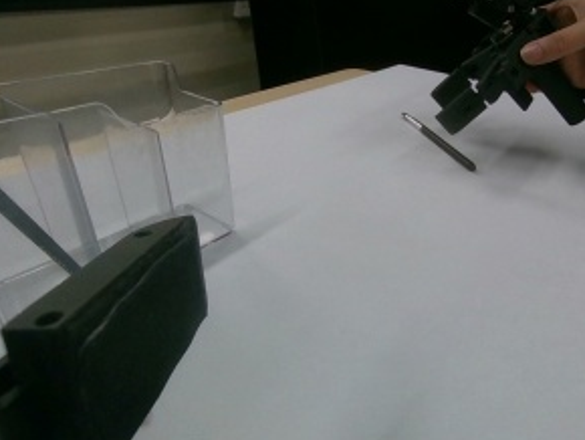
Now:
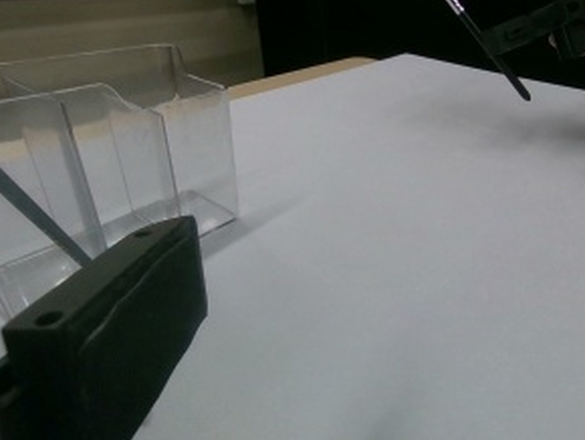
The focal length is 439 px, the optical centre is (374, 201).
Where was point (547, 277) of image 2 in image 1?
[540, 284]
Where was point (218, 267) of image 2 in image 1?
[216, 278]
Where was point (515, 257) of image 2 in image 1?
[508, 264]
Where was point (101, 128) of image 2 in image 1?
[98, 145]
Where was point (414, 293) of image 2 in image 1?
[409, 302]
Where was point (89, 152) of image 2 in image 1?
[86, 168]
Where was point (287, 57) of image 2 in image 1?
[283, 69]
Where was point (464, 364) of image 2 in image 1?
[459, 371]
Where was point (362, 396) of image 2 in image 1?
[357, 405]
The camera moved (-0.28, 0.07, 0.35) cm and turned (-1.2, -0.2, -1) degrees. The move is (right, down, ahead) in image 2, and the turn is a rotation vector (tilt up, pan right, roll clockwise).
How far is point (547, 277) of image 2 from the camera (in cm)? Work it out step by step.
Same point in image 1: (540, 284)
Lens distortion: small
Without the rotation = (540, 284) rotated by (1.2, 0.2, 1) degrees = (540, 278)
Shift in x = 540 - 547 = -7 px, too small to triangulate
Estimated depth ≈ 25.4 cm
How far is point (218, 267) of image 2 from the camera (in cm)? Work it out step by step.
Same point in image 1: (216, 278)
Lens distortion: small
Without the rotation = (216, 278) rotated by (1.2, 0.2, 1) degrees = (217, 266)
Shift in x = 217 - 218 = -1 px, too small to triangulate
Estimated depth ≈ 24.4 cm
